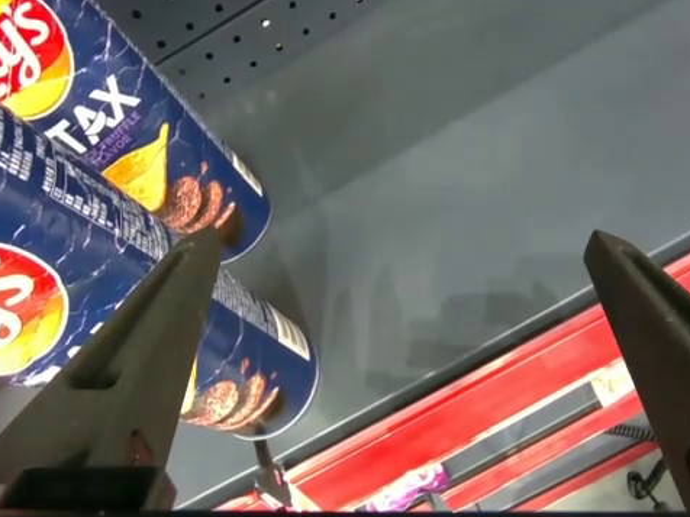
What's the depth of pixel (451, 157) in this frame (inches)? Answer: around 11.8 in
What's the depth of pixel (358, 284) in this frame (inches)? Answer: around 11.0 in
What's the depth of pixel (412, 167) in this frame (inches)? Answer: around 12.1 in
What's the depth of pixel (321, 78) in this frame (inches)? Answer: around 15.1 in
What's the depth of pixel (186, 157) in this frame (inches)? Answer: around 10.3 in
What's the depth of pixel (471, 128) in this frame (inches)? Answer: around 12.0 in
